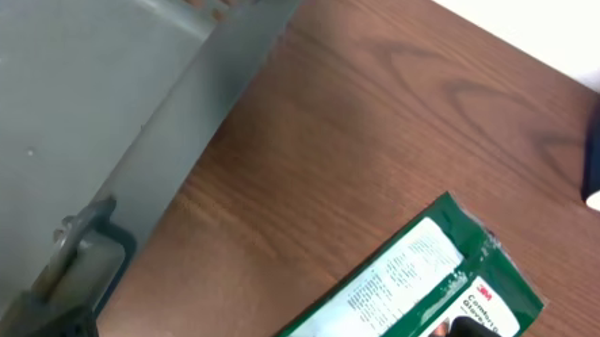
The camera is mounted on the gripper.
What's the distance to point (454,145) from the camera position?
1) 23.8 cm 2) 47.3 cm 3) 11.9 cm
2)
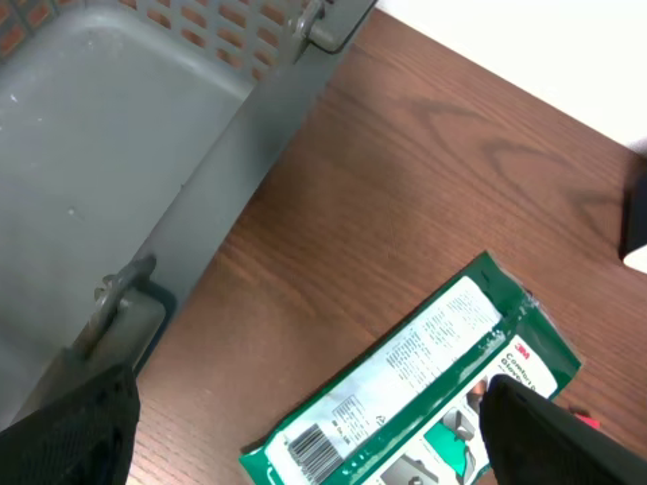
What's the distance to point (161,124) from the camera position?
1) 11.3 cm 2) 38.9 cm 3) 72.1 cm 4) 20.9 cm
2)
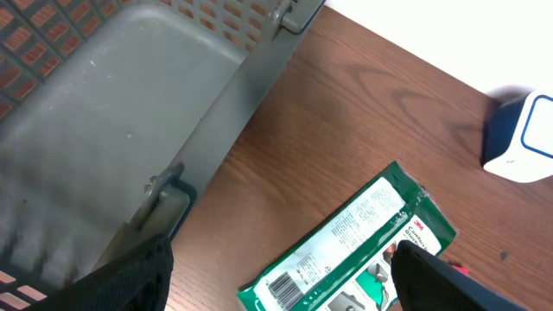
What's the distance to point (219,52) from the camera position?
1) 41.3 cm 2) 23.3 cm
1)
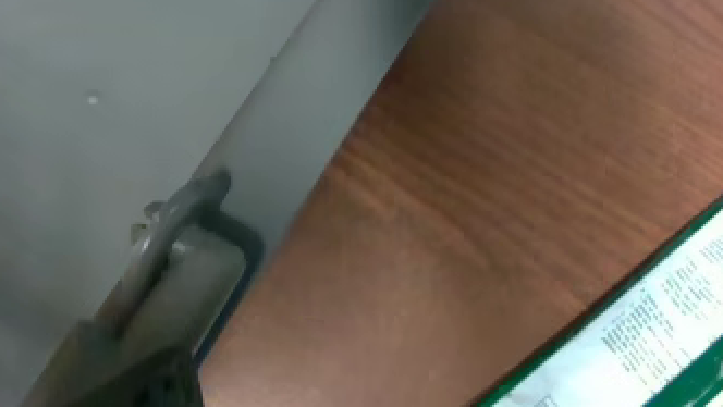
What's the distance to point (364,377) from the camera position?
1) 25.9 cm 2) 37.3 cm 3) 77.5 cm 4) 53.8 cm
2)
